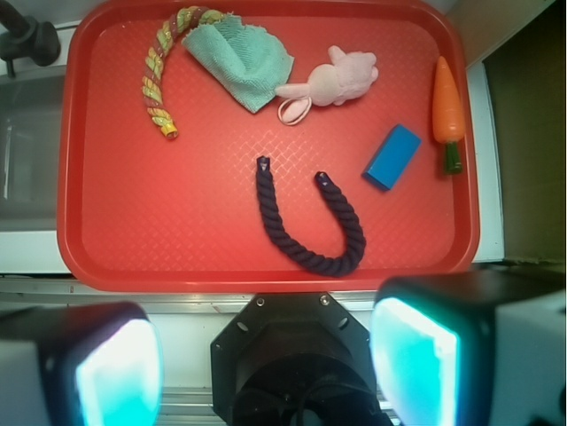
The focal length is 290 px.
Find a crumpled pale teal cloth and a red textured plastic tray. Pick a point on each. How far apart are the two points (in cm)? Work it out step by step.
Crumpled pale teal cloth: at (244, 55), depth ≈ 26.9 cm
Red textured plastic tray: at (134, 222), depth ≈ 28.5 cm
Offset across the image ≈ 19.1 cm
Depth offset = 28.5 − 26.9 = 1.6 cm
Distance = √(offset across the image² + depth offset²) = √(19.1² + 1.6²) = 19.2 cm
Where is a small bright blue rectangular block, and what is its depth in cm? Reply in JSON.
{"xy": [393, 156], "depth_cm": 27.7}
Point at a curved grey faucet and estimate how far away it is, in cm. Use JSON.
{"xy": [26, 35], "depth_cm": 26.2}
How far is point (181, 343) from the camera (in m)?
0.28
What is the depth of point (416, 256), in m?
0.29
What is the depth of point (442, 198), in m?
0.29
